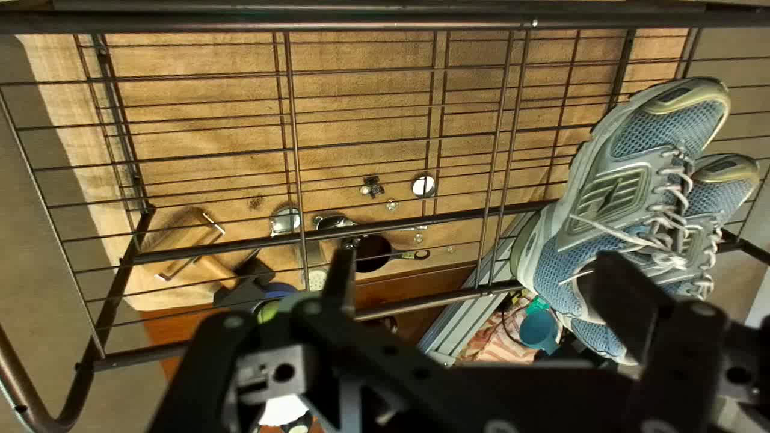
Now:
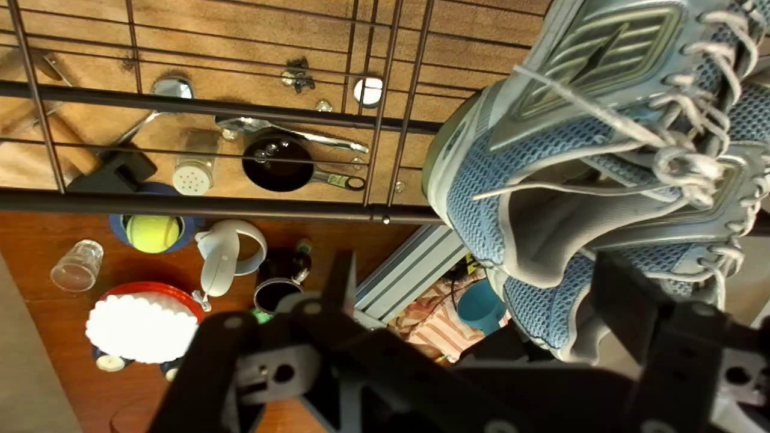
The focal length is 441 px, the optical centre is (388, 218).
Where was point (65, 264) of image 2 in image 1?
hidden
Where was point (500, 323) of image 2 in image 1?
[557, 341]
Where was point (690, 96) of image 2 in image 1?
[662, 215]
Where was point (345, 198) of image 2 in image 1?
[414, 266]
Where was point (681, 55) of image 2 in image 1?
[653, 193]
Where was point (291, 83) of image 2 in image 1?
[367, 192]
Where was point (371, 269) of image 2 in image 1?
[436, 315]
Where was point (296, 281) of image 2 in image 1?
hidden
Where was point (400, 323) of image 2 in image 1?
[464, 354]
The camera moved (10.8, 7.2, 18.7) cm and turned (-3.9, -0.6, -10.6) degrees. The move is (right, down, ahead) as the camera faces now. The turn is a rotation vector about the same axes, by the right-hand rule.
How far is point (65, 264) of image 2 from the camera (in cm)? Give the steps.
In image 1: hidden, so can't triangulate
Estimated depth ≈ 59.4 cm
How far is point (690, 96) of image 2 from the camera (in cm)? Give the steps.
In image 1: (662, 215)
Lens distortion: small
With the camera's turn undone = (662, 215) rotated by (3.9, 0.6, 10.6) degrees = (667, 236)
Disparity in y = 236 - 96 = 140 px
Pixels from centre = 236 - 218 = 18 px
Depth = (focal length · move down - pixels from centre · move ahead) / disparity = (441 · 7.2 - 18 · 18.7) / 140 = (3175.2 - 336.6) / 140 = 2838.6 / 140 = 20.3 cm
